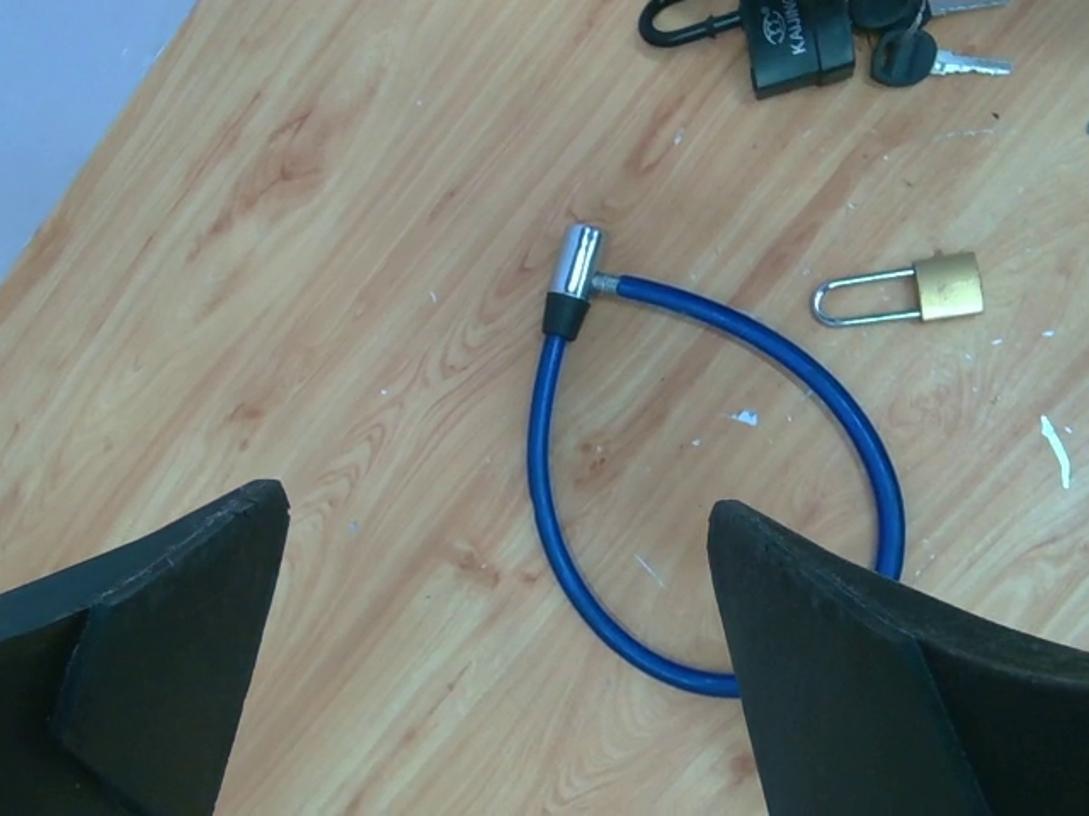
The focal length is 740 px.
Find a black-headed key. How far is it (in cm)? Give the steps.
Pixel: (907, 58)
Edges: (872, 57), (991, 57)
Size in pixels = 991 - 872 = 119 px
Physical size ≈ 5.6 cm
Depth = focal length · physical size / size in pixels = 740 · 5.6 / 119 = 34.8 cm
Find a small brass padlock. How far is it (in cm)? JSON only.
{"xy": [948, 272], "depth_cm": 34.5}
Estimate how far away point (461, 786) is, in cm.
40.4
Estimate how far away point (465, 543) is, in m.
0.42
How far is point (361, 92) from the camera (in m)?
0.47
